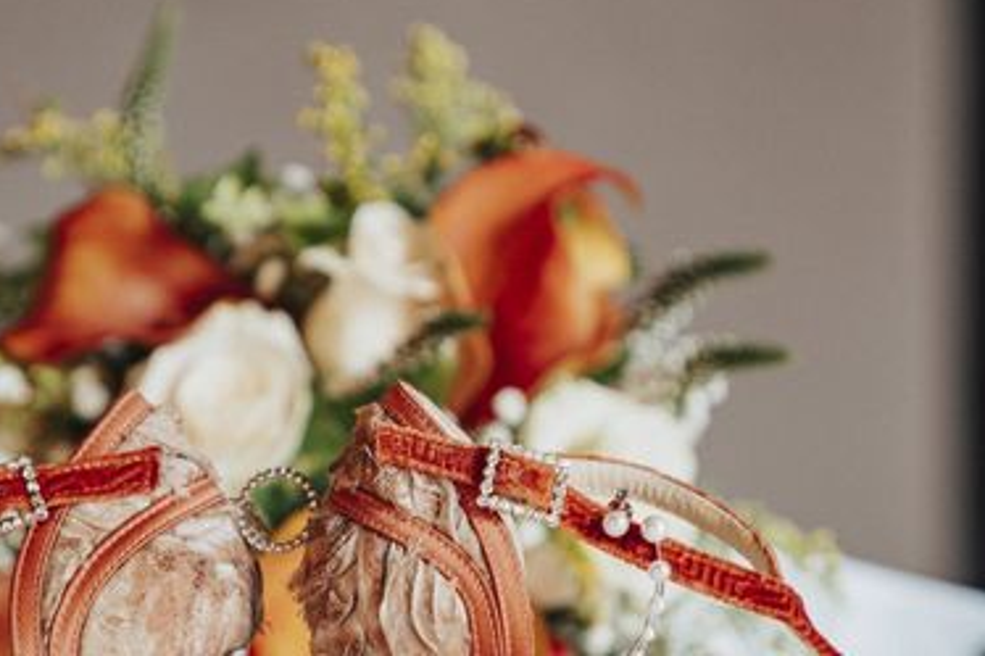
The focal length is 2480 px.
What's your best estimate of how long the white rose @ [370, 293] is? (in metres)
0.062 meters
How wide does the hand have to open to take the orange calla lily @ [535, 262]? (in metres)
0.056 meters
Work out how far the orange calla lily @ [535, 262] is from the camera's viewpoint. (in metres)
0.796 meters
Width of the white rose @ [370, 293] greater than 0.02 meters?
yes
